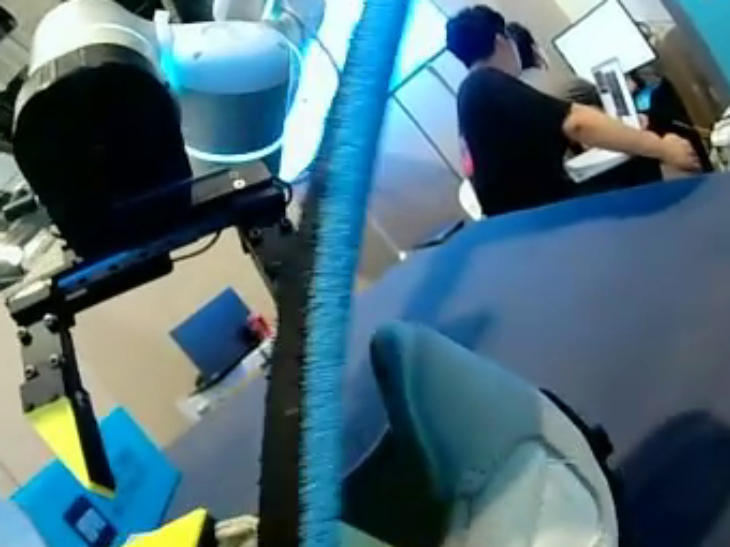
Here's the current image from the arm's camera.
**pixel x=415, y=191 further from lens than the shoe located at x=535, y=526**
Yes.

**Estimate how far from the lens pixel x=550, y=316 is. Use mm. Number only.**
328

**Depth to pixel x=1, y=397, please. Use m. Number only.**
1.764

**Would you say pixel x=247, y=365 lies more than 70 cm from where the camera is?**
Yes.

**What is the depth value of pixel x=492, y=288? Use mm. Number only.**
463

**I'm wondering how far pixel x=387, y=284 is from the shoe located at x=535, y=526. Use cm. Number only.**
76.4

